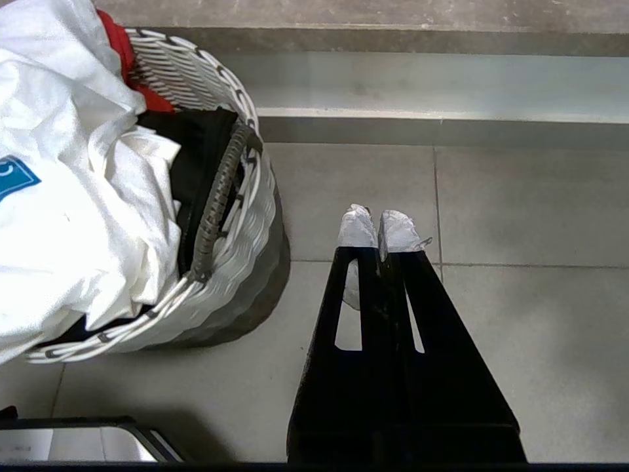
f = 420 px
Operator: Can you tell how much farther the camera is from pixel <494, 161> than from pixel <170, 61> (centimeters)? Leave out the unit.
Robot: 26.8
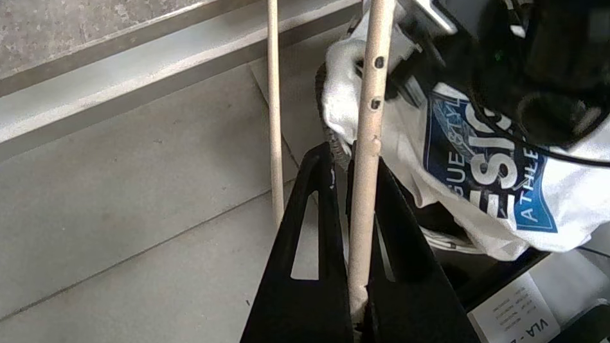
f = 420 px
Operator: Can you tell how much farther the camera is from pixel <510, 309> than from pixel <557, 202> (centimeters)? Leave out the unit.
Robot: 13.5
